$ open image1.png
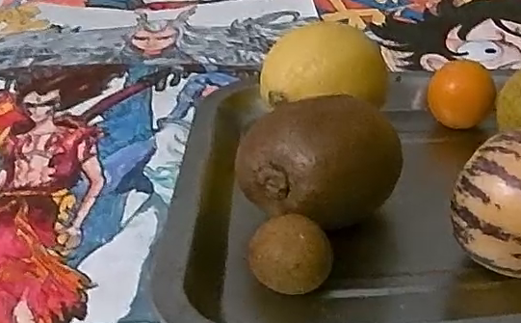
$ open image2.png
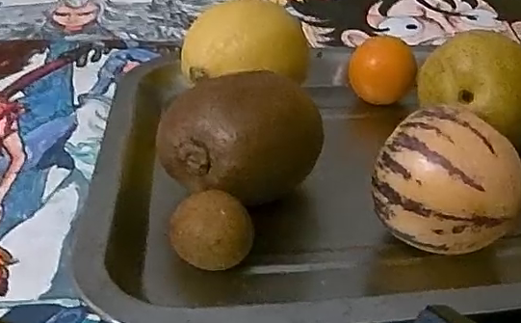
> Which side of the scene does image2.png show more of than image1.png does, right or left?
right
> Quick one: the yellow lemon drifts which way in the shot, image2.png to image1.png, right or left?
right
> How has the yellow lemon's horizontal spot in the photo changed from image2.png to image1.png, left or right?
right
